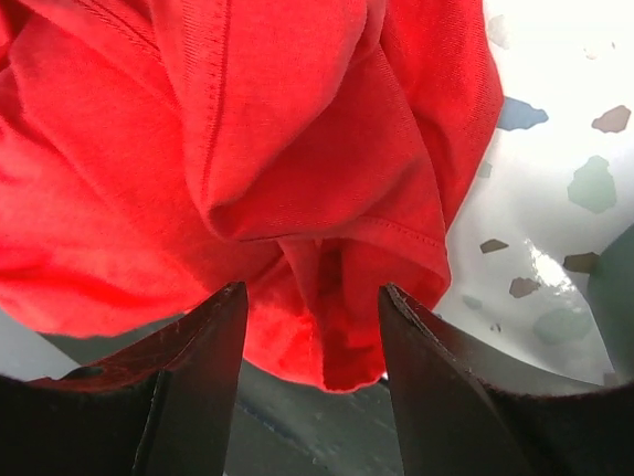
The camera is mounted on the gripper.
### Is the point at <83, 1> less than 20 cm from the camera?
yes

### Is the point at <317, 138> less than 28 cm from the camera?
yes

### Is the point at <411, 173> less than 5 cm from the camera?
no

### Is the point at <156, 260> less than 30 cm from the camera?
yes

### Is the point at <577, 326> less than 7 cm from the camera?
no

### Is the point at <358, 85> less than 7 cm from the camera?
no

